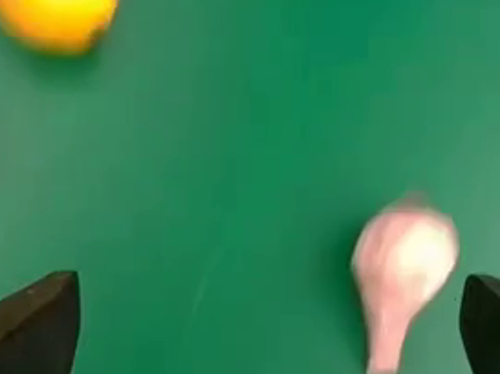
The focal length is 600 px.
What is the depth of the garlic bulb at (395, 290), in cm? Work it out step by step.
Physical size: about 3.3 cm
Opposite edges: (350, 265), (424, 307)
Size in the image = sqrt((424 - 350)^2 + (307 - 265)^2) = 85 px
Distance = focal length * physical size / size in the image = 600 * 3.3 / 85 = 23.3 cm
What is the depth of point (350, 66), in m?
0.299
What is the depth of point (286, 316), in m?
0.253
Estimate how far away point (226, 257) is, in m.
0.252
